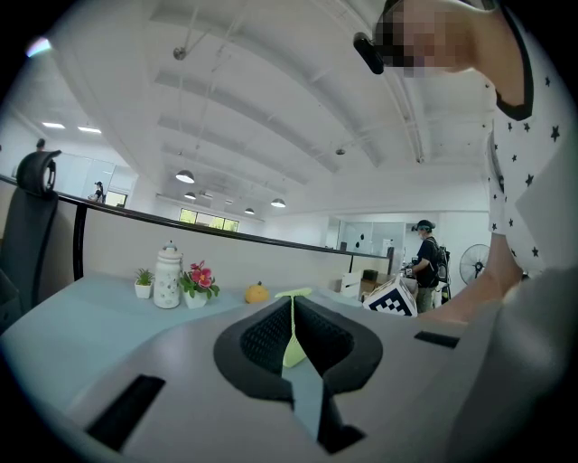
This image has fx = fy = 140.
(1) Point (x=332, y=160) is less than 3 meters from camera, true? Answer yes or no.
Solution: No
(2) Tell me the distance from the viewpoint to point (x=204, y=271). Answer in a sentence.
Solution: The distance from the camera to point (x=204, y=271) is 0.352 meters.
